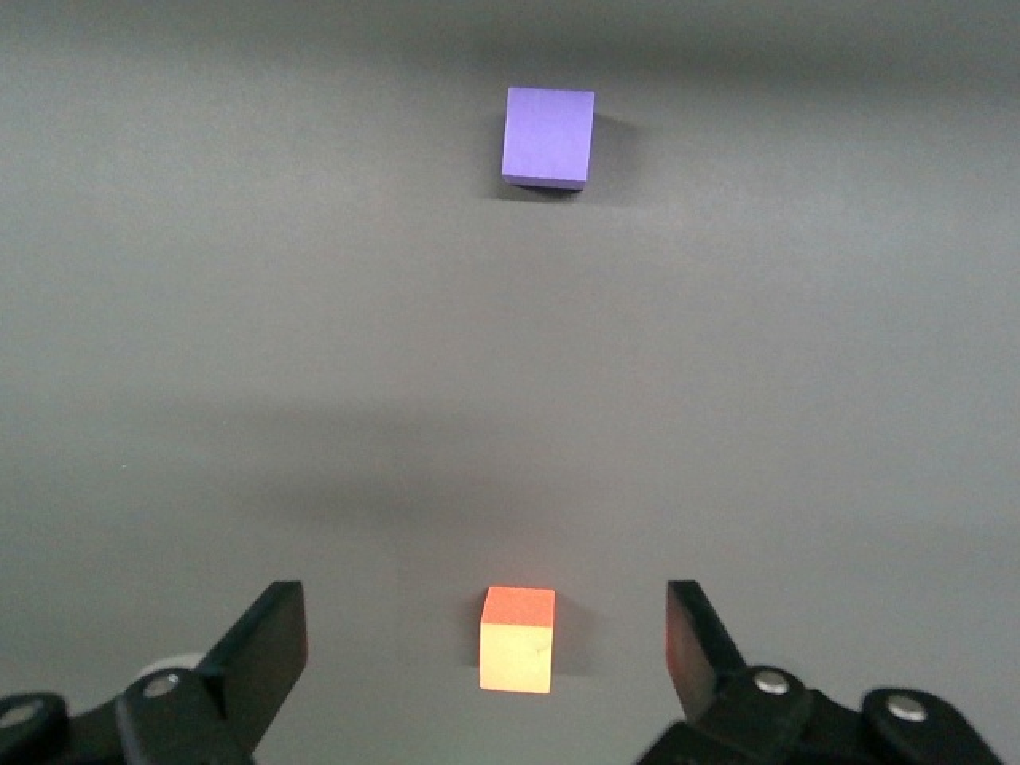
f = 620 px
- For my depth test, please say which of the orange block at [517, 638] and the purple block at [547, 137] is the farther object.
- The orange block.
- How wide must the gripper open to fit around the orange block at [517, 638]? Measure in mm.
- Approx. 63 mm.
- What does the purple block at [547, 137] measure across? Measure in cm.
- Approx. 6.2 cm.
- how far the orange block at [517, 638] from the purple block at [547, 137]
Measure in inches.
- Approx. 15.6 in.
